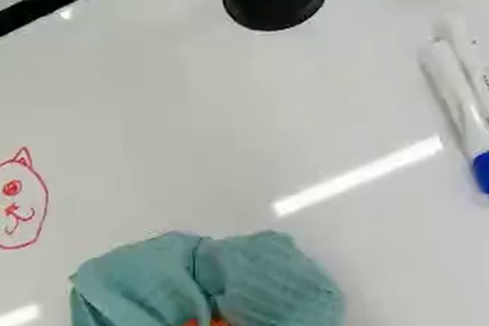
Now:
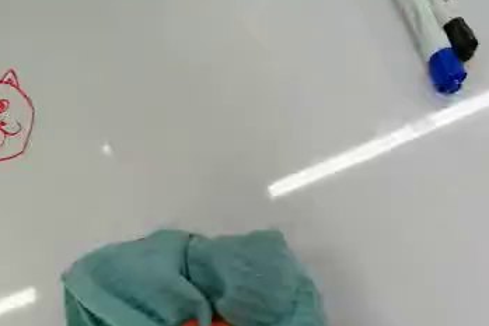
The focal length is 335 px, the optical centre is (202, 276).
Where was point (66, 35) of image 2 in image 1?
[83, 112]
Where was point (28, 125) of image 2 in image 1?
[42, 209]
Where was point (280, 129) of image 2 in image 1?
[312, 228]
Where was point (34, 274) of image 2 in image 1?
out of view
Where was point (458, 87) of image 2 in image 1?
out of view
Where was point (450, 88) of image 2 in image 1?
out of view
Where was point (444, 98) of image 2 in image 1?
out of view
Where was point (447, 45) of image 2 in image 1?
out of view
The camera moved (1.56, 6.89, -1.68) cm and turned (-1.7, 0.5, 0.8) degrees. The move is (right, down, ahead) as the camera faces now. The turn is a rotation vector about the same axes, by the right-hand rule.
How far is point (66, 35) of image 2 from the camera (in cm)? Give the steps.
In image 1: (83, 112)
Lens distortion: small
Corrected for the turn = (83, 112) rotated by (1.7, -0.5, -0.8) degrees = (75, 101)
Disparity in y = 101 - 35 = 66 px
Pixels from centre = 101 - 276 = -175 px
Depth = (focal length * move down - pixels from centre * move ahead) / disparity = (335 * 6.89 - (-175) * (-1.68)) / 66 = (2308.15 - 294) / 66 = 2014.15 / 66 = 30.5 cm
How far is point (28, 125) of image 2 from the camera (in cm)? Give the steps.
In image 1: (42, 209)
Lens distortion: small
Corrected for the turn = (42, 209) rotated by (1.7, -0.5, -0.8) degrees = (36, 201)
Disparity in y = 201 - 125 = 76 px
Pixels from centre = 201 - 276 = -75 px
Depth = (focal length * move down - pixels from centre * move ahead) / disparity = (335 * 6.89 - (-75) * (-1.68)) / 76 = (2308.15 - 126) / 76 = 2182.15 / 76 = 28.7 cm
